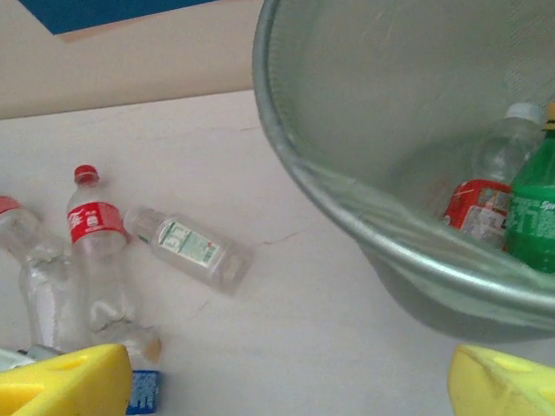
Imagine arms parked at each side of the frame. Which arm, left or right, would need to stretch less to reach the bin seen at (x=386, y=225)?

right

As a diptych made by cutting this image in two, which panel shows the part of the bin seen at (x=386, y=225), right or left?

right

